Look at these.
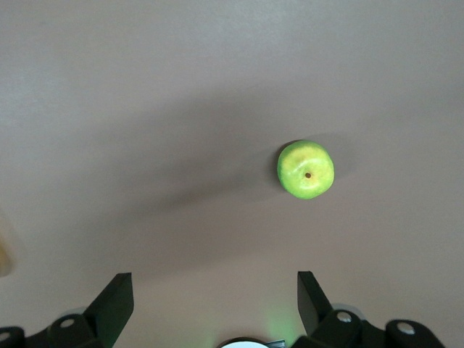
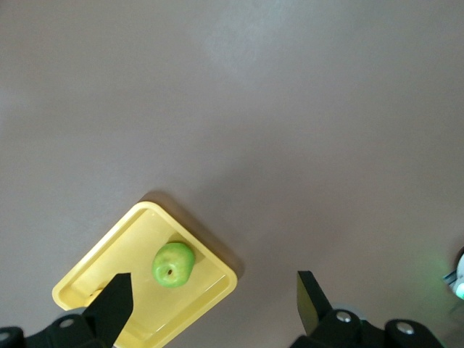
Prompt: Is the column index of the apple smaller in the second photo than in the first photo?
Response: yes

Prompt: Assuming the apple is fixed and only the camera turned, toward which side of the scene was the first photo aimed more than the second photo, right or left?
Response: left

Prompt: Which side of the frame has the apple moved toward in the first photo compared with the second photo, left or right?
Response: right

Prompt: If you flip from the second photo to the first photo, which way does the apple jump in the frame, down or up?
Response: up

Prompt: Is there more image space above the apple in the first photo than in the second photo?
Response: no

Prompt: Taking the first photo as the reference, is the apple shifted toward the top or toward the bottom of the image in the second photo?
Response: toward the bottom

